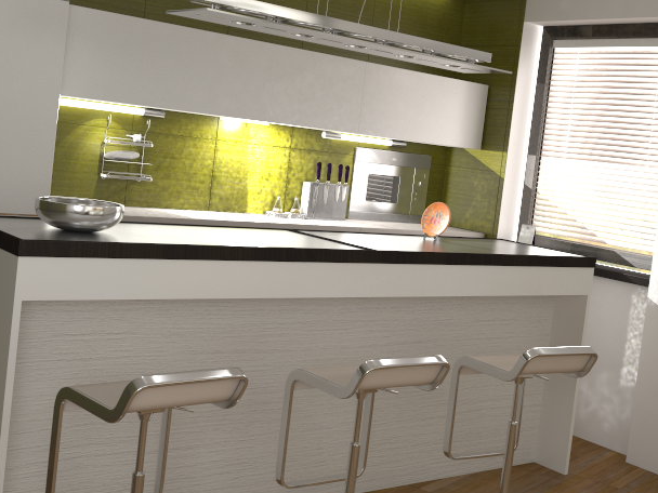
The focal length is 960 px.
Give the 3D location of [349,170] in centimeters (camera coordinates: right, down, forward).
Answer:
(12, -47, 592)

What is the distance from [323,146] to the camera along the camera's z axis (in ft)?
19.6

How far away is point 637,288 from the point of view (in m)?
5.37

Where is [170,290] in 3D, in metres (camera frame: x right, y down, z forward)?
(-0.56, 0.15, 3.41)

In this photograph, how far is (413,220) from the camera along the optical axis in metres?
6.50

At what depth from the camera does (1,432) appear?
3.13m

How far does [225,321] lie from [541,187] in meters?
3.04

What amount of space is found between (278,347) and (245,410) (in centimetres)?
28

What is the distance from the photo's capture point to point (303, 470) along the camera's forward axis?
4.17 meters

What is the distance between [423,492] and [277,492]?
2.50ft

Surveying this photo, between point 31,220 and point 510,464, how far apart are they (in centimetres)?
216

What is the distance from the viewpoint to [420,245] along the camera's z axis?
4.43 metres

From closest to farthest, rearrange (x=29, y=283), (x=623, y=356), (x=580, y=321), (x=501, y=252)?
1. (x=29, y=283)
2. (x=501, y=252)
3. (x=580, y=321)
4. (x=623, y=356)

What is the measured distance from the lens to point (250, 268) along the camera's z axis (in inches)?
142

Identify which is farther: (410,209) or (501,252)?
(410,209)

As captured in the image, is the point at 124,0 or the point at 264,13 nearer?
the point at 264,13

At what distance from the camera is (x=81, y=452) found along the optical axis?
3.53m

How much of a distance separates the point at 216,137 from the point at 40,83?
51.8 inches

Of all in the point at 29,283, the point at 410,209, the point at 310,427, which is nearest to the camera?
the point at 29,283

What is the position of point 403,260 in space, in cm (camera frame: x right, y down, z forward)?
(31, 6, 405)

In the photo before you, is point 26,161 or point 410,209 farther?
point 410,209

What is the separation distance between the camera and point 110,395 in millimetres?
2863

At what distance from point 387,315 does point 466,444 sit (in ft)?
2.99
